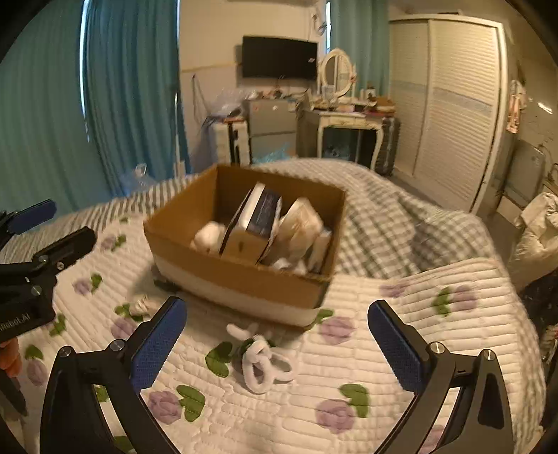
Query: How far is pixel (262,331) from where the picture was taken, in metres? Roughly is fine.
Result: I'd say 0.25m.
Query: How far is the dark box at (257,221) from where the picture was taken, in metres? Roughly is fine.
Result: I'd say 0.26m.
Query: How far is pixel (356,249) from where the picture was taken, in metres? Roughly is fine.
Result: I'd say 0.37m.
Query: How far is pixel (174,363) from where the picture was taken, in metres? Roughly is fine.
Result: I'd say 0.20m.
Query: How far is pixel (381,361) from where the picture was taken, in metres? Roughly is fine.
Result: I'd say 0.21m.
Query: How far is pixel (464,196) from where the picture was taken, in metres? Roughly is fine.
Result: I'd say 1.52m.
